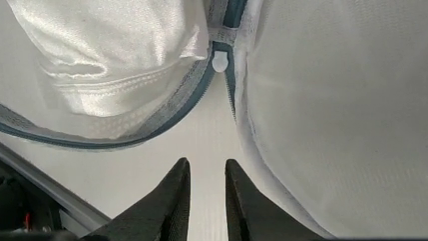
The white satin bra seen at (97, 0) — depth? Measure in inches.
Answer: Roughly 5.4 in from the viewpoint.
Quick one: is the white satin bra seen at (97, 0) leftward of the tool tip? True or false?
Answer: True
